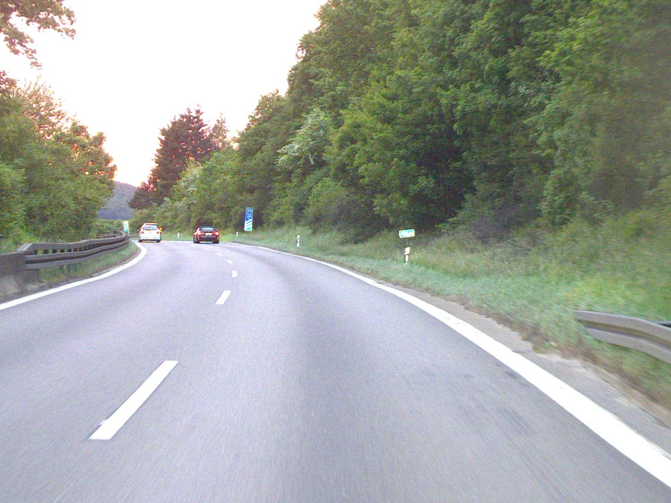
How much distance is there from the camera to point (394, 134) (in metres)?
67.7

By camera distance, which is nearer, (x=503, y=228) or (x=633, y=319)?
(x=633, y=319)

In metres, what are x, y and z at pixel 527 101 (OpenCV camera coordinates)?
(6.46, -5.03, 53.38)

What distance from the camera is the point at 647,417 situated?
13.3 m

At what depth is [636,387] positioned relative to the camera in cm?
1438

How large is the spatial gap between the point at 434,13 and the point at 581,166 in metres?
23.3

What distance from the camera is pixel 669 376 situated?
14.1 metres

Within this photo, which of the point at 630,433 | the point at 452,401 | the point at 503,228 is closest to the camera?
the point at 630,433

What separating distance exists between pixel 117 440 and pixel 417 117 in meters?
56.8

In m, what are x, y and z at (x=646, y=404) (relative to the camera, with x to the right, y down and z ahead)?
(2.74, 1.34, 13.99)

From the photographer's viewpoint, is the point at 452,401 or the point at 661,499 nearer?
the point at 661,499

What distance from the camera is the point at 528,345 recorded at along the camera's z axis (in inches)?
798

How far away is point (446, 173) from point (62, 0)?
89.3 ft

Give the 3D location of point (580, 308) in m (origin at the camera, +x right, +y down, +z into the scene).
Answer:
(3.30, 0.77, 21.40)

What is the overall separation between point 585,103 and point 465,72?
19.1 m

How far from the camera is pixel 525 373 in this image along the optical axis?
54.7 feet

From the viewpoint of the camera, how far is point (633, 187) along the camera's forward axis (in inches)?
1818

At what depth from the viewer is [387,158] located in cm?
7055

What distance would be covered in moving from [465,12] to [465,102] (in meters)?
8.36

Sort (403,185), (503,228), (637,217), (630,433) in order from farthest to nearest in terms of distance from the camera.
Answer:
(403,185)
(503,228)
(637,217)
(630,433)

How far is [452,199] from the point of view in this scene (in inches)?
2691

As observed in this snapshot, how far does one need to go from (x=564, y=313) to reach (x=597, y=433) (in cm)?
892
